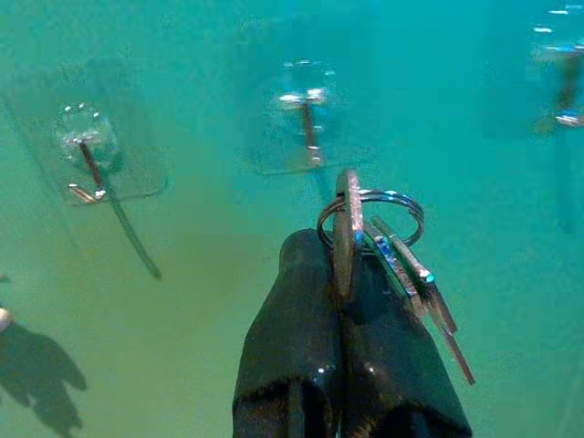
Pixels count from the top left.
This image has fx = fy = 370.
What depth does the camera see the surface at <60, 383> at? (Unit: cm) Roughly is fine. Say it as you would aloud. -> twenty-one centimetres
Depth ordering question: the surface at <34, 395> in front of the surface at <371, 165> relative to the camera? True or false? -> false
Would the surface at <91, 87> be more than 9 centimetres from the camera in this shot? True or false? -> true
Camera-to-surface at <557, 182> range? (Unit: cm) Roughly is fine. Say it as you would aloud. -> fifteen centimetres
